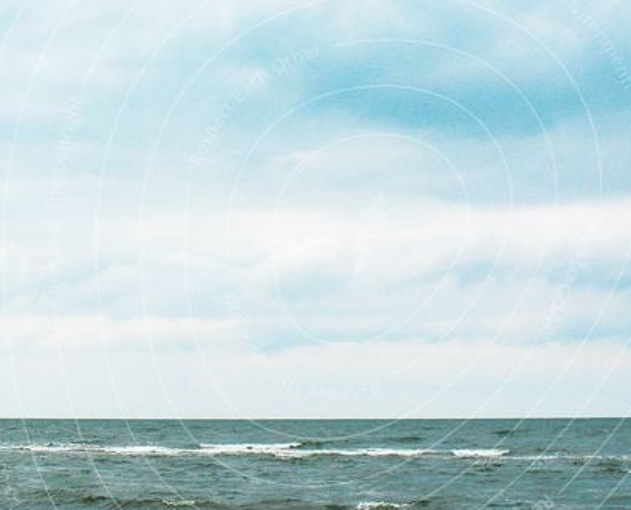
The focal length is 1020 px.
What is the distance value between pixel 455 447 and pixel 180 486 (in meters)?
29.9

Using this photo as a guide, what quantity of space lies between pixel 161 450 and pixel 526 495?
39870 mm

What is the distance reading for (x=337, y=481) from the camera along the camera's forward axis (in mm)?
44367

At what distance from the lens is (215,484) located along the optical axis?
4268cm

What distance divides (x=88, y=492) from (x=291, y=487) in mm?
8137

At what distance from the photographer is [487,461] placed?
182 feet

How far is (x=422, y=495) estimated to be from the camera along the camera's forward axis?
37.9 metres

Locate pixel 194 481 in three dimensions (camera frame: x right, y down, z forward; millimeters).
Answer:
(-5344, 10037, 45019)

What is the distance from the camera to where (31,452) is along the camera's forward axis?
6935cm

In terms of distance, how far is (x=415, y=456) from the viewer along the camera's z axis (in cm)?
5980

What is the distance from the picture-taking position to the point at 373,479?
147 feet

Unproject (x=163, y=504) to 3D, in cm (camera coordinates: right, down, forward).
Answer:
(-535, 883, 3597)

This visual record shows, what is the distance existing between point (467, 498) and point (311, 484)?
26.8 feet

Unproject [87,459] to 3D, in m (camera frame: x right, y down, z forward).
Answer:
(-14.11, 12.75, 63.59)

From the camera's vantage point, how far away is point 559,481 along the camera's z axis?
143ft

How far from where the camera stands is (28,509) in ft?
119
